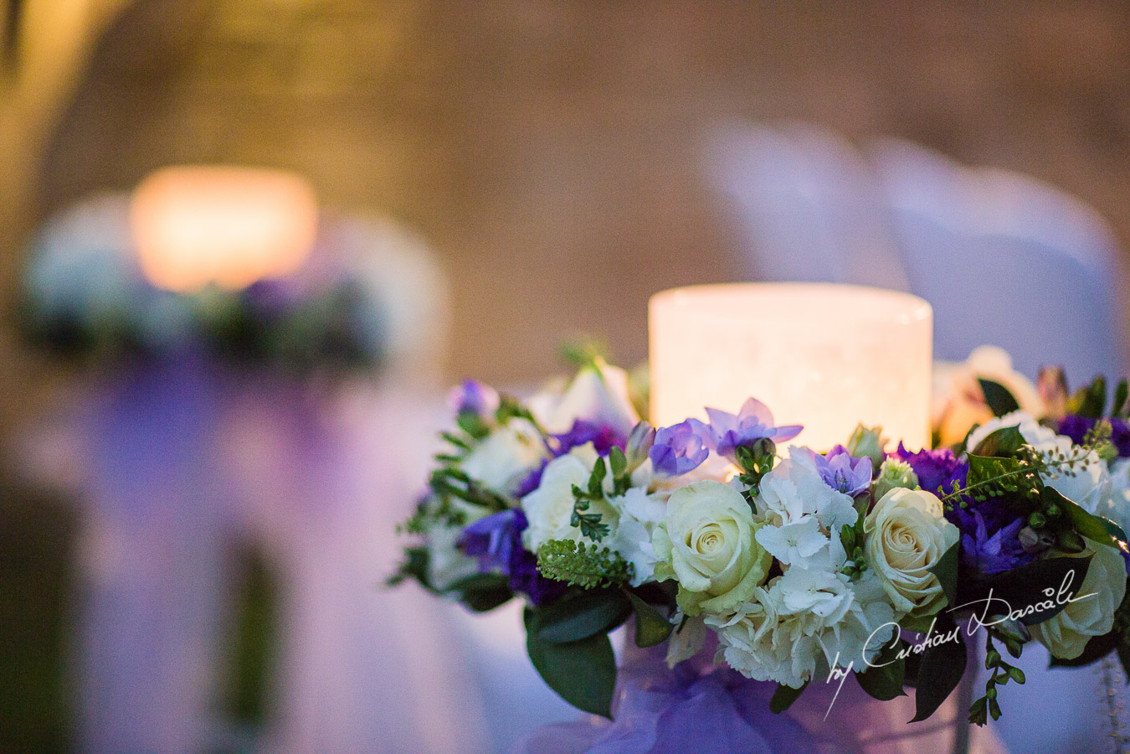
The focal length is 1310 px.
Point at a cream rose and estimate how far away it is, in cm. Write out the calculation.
Pixel: (710, 547)
Edge pixels: (695, 482), (725, 611)
Apparent size = √((725 - 695)² + (611 - 482)²) = 132 px
Actual size ≈ 5.8 cm
Distance = focal length × actual size / apparent size = 1310 × 5.8 / 132 = 57.6 cm
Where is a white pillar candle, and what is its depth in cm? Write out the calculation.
Pixel: (796, 358)
Edge pixels: (651, 343), (929, 371)
Apparent size = √((929 - 651)² + (371 - 343)²) = 279 px
Actual size ≈ 14.1 cm
Distance = focal length × actual size / apparent size = 1310 × 14.1 / 279 = 66.2 cm
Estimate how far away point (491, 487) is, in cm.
66.8
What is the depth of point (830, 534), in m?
0.56
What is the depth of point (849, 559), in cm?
56.6
